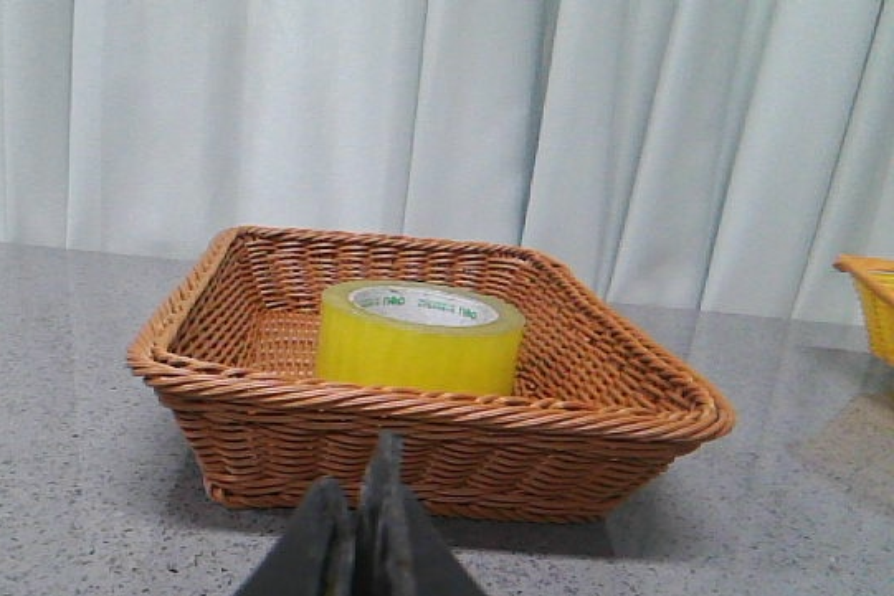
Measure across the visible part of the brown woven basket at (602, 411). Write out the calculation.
Actual span: about 23.9 cm
Edges: (129, 360), (716, 389)
Span in pixels = sqrt((716 - 129)^2 + (389 - 360)^2) = 588 px
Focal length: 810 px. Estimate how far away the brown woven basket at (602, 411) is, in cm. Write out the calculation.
Distance from the camera = focal length * actual span / span in pixels = 810 * 23.9 / 588 = 32.9 cm
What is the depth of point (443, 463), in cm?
31.8
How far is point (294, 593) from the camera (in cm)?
8.5
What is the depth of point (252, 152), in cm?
75.5
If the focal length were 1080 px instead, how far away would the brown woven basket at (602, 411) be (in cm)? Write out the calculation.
Distance from the camera = focal length * actual span / span in pixels = 1080 * 23.9 / 588 = 43.9 cm
